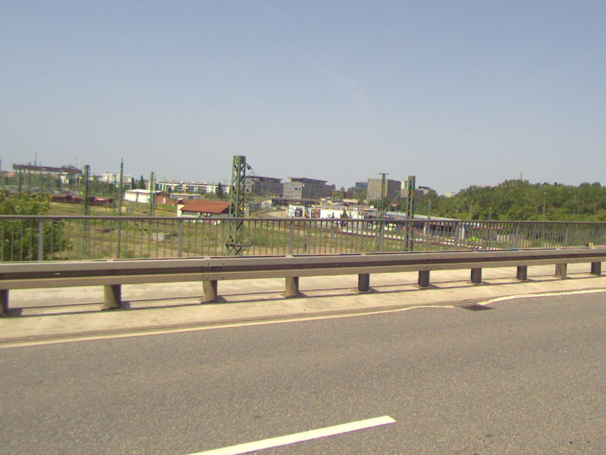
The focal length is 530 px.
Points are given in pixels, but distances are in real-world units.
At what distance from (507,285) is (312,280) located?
3703 millimetres

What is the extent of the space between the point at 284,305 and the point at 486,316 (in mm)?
2871

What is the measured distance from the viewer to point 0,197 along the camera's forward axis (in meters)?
21.6

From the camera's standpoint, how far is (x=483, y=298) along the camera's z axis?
8899mm

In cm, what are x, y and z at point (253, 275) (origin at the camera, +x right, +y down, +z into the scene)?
(-87, 82, 954)

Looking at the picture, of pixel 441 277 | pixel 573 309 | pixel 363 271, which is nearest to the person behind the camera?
pixel 573 309

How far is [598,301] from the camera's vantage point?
8633 mm

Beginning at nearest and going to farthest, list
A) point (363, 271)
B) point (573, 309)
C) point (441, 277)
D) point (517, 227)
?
point (573, 309) < point (363, 271) < point (441, 277) < point (517, 227)

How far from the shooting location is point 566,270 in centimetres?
1162

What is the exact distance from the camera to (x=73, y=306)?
7142mm

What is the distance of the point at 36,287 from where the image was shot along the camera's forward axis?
812 centimetres

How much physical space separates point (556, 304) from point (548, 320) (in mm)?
1383

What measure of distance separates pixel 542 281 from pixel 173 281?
23.2ft

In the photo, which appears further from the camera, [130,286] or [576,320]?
[130,286]

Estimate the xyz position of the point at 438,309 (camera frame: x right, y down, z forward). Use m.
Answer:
(2.06, 1.20, 7.99)

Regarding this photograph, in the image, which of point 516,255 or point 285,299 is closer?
point 285,299

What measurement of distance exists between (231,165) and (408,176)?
57.6ft

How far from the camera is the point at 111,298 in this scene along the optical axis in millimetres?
7378

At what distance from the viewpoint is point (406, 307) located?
813cm

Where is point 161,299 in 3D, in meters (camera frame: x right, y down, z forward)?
(-1.99, 0.97, 7.71)

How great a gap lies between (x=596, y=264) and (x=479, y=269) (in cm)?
375

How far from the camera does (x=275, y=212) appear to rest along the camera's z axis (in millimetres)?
11529

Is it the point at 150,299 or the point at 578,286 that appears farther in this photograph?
the point at 578,286
